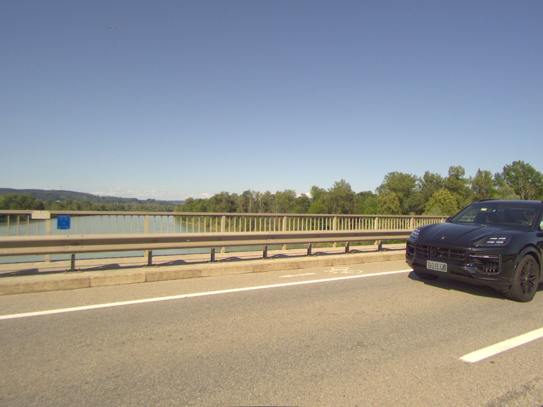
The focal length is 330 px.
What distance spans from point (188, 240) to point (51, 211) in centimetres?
283

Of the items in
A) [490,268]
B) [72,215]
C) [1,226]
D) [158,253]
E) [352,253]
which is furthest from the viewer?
[352,253]

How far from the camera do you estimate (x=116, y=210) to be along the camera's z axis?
7264 millimetres

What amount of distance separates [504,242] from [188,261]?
5865 mm

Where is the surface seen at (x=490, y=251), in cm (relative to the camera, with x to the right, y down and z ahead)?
(361, 77, 555)

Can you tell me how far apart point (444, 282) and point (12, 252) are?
7.73m

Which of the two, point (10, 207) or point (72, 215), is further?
point (72, 215)

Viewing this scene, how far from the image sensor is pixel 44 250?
17.6ft

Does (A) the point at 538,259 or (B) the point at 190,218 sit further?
(B) the point at 190,218

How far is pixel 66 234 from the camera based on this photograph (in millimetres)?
5554

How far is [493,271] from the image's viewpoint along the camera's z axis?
5580 millimetres

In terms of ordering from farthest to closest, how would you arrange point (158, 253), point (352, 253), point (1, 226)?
point (352, 253) → point (158, 253) → point (1, 226)

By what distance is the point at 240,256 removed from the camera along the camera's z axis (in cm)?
786

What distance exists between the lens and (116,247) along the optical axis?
593 cm

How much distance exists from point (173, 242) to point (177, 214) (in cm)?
157

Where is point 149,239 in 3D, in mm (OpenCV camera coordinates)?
(-2321, 652, 6300)

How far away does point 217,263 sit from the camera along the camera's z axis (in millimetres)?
6889

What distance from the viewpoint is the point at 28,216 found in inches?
249

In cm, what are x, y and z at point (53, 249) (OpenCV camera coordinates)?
(-359, 74, 547)

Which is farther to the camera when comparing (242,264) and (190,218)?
(190,218)

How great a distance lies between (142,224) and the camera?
24.8 feet

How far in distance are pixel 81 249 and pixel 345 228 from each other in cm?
759

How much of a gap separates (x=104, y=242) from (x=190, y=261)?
1.76 metres
